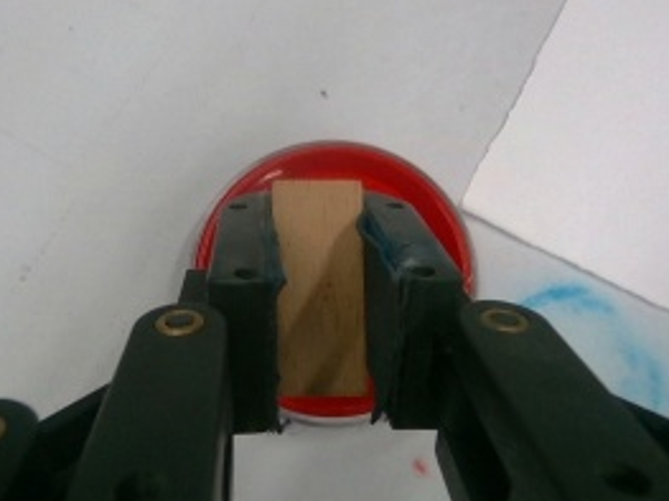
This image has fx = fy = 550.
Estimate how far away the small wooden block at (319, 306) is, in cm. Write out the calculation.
Real span ≈ 3.9 cm
Edge pixels: (317, 181), (321, 394)
Span in the image = √((321 − 317)² + (394 − 181)²) = 213 px
Distance from the camera = focal length × real span ÷ span in the image = 550 × 3.9 ÷ 213 = 10.1 cm
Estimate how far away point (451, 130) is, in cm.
17.0
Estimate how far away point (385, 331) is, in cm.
8.8
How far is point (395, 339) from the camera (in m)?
0.084
